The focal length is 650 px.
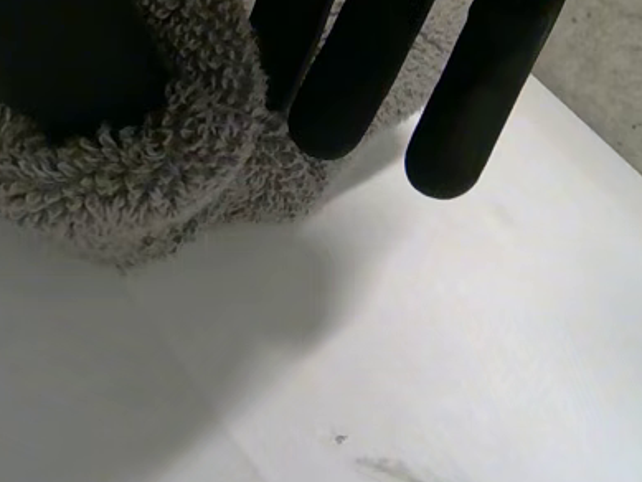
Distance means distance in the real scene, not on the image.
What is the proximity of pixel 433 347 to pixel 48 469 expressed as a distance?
114 millimetres

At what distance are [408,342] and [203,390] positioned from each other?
71 mm

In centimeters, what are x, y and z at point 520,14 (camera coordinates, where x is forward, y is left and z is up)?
(11.7, -3.6, 4.1)

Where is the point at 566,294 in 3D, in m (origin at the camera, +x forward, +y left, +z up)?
(0.272, -0.096, -0.020)

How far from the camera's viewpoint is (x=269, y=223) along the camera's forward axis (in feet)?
0.572

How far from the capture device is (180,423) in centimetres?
11.8

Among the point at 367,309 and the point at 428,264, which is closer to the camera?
the point at 367,309

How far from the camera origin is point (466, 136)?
0.404 ft

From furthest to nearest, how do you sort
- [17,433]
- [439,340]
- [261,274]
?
[439,340] → [261,274] → [17,433]

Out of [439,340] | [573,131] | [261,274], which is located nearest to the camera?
[261,274]

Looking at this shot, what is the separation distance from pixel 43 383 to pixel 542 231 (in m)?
0.246

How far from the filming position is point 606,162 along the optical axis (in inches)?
20.52

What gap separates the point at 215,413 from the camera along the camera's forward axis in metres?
0.124

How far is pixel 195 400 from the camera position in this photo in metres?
0.123

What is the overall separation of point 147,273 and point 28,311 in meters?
0.029

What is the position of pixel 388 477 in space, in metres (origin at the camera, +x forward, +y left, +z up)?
(0.143, -0.014, -0.049)

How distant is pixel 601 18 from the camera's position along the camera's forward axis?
565mm

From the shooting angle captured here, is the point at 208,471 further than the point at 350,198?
No

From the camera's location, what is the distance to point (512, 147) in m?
0.371

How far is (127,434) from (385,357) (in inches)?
3.03

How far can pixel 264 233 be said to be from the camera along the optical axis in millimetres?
171

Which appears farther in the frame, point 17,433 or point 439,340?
point 439,340

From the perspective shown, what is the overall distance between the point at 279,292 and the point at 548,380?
10.3 cm
